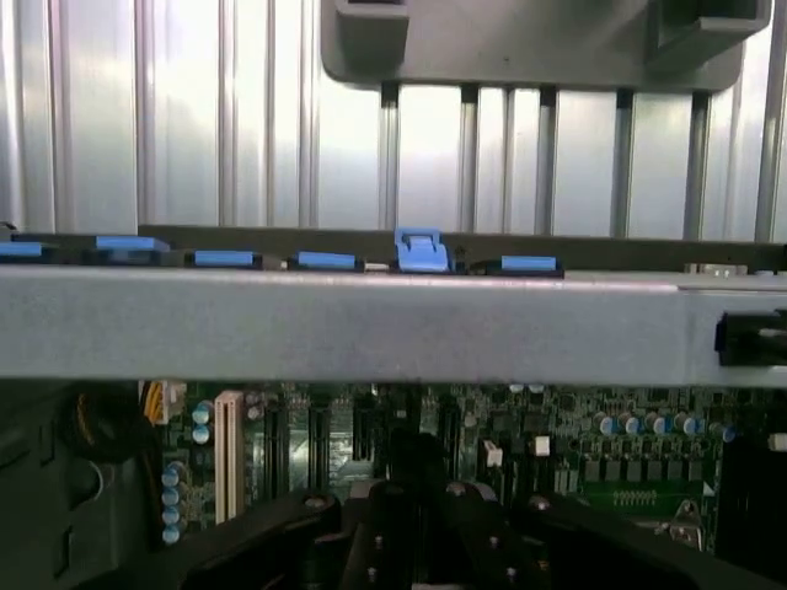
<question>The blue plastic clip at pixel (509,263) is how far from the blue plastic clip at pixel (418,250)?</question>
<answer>Best guess: 2.0 cm.</answer>
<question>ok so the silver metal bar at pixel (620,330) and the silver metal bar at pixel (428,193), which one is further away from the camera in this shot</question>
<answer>That's the silver metal bar at pixel (428,193).</answer>
